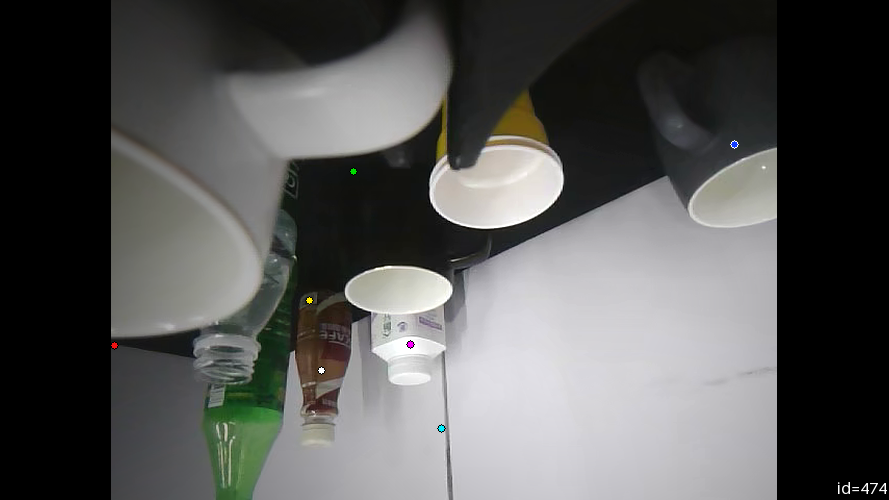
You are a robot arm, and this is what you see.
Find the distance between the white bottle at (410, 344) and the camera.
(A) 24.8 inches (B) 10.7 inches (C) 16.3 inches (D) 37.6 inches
C
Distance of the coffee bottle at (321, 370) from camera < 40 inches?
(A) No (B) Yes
B
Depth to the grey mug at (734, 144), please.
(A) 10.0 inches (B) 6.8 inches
A
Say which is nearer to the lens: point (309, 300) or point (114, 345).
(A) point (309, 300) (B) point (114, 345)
A
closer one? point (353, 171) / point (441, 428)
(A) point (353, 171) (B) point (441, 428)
A
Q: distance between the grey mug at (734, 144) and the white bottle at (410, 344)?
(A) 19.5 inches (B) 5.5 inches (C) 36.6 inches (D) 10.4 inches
D
